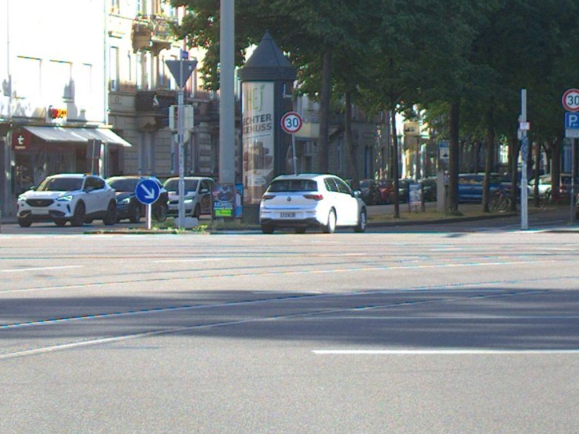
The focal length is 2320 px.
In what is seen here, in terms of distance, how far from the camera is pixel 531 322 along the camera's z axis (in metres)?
20.2

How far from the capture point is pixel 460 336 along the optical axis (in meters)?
18.6

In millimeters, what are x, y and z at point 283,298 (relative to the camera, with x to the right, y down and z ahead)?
(-67, 801, 23005)

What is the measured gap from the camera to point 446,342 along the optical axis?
17961 mm

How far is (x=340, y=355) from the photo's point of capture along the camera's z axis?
664 inches

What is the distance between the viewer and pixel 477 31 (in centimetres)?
7542

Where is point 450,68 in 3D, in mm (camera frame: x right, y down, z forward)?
(5398, -4974, 78101)

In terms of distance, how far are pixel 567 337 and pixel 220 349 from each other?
3.12m

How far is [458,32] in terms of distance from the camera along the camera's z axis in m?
69.5

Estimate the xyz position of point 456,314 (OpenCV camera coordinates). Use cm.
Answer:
(149, 87, 2081)

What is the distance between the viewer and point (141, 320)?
19.8 meters

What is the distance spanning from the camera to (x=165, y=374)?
50.0 feet

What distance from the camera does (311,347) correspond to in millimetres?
17501
